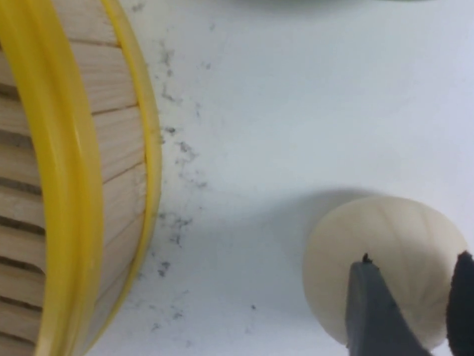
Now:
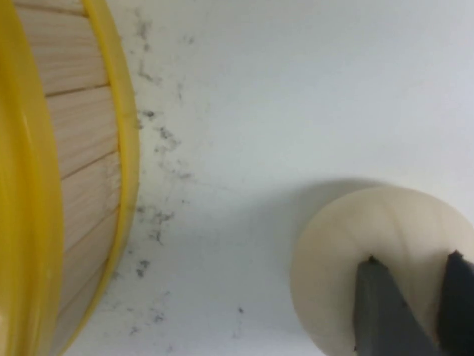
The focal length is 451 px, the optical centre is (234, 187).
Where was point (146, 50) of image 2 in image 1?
[168, 75]
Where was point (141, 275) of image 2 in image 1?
[162, 276]
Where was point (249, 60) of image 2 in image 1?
[259, 82]
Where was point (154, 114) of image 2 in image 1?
[175, 130]
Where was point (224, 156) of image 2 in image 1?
[237, 167]
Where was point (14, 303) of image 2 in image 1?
[64, 287]
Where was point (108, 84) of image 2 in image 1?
[137, 104]
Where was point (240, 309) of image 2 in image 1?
[253, 306]
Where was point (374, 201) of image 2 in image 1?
[370, 205]
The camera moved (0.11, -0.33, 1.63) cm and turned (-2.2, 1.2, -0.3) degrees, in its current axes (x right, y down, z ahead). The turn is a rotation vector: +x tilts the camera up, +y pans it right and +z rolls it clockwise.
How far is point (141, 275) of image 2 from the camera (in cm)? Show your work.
Match in image 1: (162, 276)
Lens distortion: small
Corrected for the turn = (162, 276) rotated by (2.2, -1.2, 0.3) degrees = (152, 258)
Shift in y = 258 − 275 = -17 px
Pixels from centre = 258 − 187 = 71 px
Depth = (focal length × move down − pixels from centre × move ahead) ÷ shift = (451 × (-0.33) − 71 × 1.63) ÷ (-17) = (-148.83 − 115.73) ÷ (-17) = -264.56 ÷ (-17) = 15.6 cm
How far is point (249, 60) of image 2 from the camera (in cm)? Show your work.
Match in image 1: (259, 82)
Lens distortion: small
Corrected for the turn = (259, 82) rotated by (2.2, -1.2, 0.3) degrees = (250, 64)
Shift in y = 64 − 60 = 4 px, too small to triangulate
Depth ≈ 13.2 cm
